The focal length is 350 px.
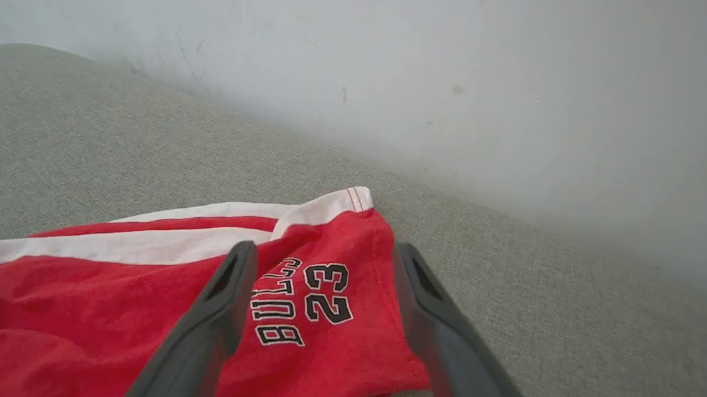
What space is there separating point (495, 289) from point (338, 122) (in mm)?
283

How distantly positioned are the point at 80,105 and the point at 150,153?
0.404 ft

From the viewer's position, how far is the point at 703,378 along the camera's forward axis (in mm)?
228

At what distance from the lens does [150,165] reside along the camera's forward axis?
292 mm

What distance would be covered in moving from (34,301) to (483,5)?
38.1cm

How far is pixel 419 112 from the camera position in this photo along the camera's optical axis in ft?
1.299

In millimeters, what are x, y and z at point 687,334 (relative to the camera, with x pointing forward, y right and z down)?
(251, 232, 94)

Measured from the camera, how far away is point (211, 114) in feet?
1.186

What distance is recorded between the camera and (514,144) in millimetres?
373

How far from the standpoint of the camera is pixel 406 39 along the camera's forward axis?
0.351 meters

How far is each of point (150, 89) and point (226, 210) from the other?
224 mm

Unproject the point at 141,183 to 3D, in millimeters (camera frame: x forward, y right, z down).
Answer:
(275, -173, -13)

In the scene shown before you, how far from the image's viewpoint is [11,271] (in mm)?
182

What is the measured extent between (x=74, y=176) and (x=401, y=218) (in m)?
0.269

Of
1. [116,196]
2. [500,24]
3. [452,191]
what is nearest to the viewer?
[116,196]

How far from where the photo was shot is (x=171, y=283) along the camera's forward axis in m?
0.197

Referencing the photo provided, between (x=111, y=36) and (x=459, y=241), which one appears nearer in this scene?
(x=459, y=241)

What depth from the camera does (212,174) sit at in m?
0.295

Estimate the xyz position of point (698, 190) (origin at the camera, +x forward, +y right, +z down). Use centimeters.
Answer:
(32.6, 30.6, -0.7)

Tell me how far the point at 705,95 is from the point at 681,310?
0.165 m

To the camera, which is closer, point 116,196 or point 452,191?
point 116,196

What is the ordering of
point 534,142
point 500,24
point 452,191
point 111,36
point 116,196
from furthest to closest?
point 111,36 > point 452,191 > point 534,142 > point 500,24 > point 116,196

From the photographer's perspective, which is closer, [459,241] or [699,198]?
[459,241]
